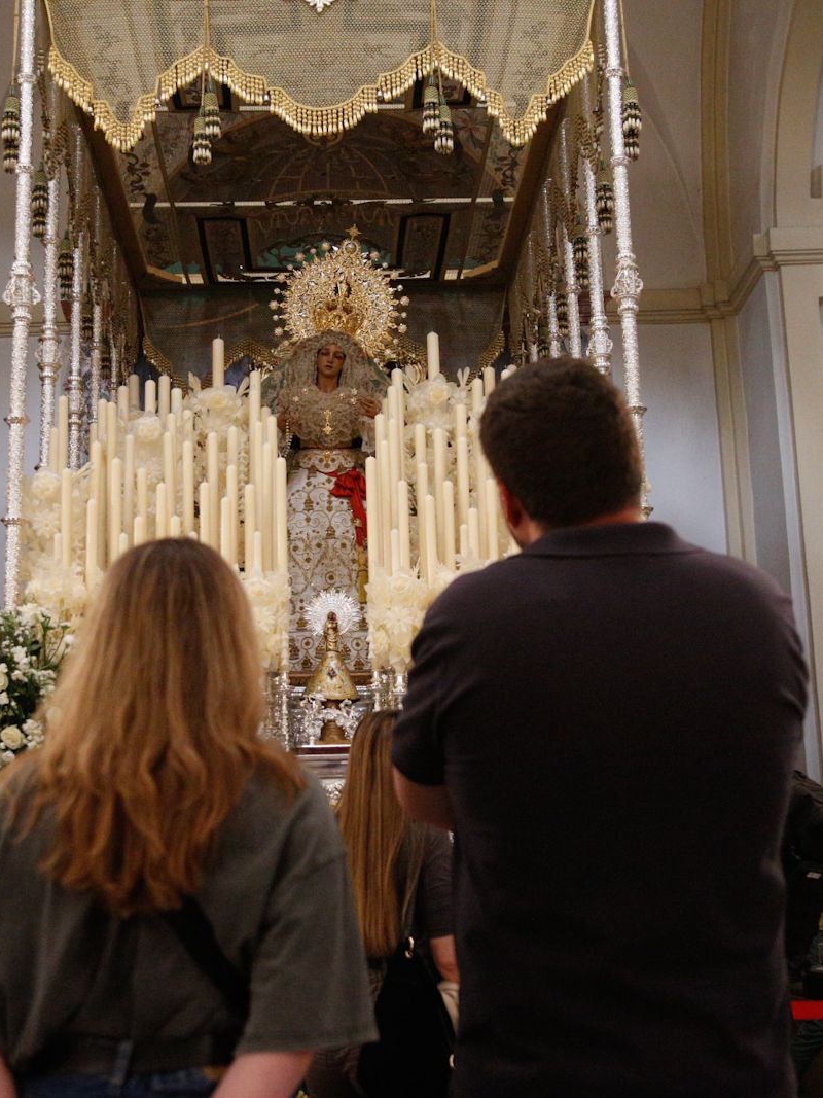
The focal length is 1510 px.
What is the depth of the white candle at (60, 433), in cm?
616.4
